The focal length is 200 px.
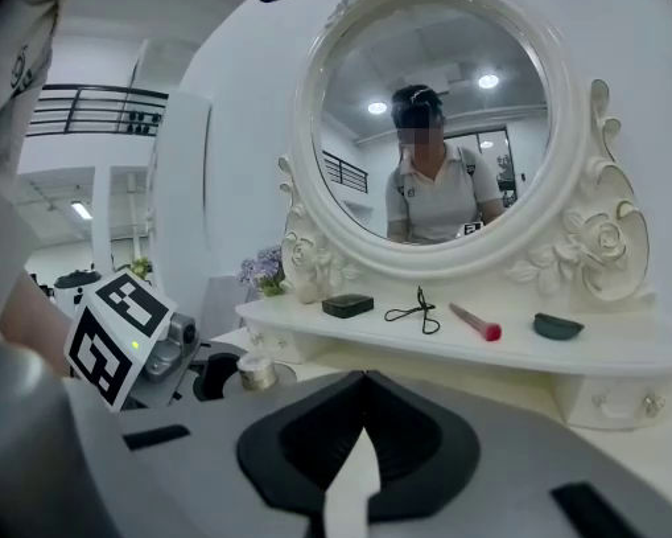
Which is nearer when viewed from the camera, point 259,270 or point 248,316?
point 248,316

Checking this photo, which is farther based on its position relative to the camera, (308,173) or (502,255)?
(308,173)

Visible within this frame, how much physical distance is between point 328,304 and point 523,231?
0.289 m

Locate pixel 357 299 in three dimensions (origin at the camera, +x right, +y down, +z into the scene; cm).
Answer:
(3.2, 4.7, 30.6)

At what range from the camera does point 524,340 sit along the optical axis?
0.450 feet

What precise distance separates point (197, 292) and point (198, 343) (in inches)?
33.09

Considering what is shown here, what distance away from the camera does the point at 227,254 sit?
78.6 centimetres

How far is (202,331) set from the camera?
87.0cm

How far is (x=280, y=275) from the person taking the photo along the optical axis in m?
0.476

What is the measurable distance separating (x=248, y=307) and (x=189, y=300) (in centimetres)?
65.0

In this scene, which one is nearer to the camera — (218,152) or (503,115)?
(218,152)

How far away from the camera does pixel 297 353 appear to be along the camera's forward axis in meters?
0.324

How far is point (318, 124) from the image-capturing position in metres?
0.387

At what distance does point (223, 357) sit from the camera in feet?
0.598

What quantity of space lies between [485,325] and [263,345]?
36.7 centimetres

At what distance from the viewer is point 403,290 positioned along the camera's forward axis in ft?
0.991

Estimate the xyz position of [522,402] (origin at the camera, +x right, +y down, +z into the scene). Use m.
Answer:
(0.214, 0.158, 0.146)
